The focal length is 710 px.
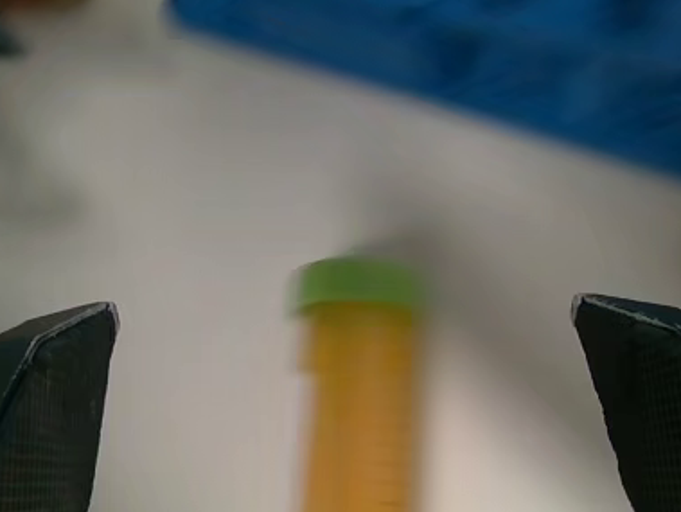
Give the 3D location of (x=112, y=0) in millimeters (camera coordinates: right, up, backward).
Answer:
(-87, 97, -270)

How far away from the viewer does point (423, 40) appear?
0.206 metres

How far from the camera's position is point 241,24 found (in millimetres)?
245

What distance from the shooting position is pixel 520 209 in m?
0.199

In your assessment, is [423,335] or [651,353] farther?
[423,335]

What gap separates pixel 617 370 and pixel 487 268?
99mm

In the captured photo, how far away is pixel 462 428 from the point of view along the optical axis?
0.588 feet

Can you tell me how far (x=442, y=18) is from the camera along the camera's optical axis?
19.5cm

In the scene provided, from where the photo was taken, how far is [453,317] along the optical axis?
19.1cm

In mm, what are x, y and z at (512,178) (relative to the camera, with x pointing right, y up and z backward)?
(48, 21, -204)

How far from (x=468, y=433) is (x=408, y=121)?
0.095 metres

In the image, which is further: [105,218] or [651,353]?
[105,218]

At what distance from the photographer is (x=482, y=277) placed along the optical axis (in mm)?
194

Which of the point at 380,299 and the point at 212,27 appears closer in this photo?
the point at 380,299

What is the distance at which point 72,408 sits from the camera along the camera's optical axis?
8.5cm

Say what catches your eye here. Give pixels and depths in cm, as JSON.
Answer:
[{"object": "yellow tube", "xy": [356, 433], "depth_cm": 16.4}]

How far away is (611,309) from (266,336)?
120mm

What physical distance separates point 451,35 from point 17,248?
15.5 centimetres
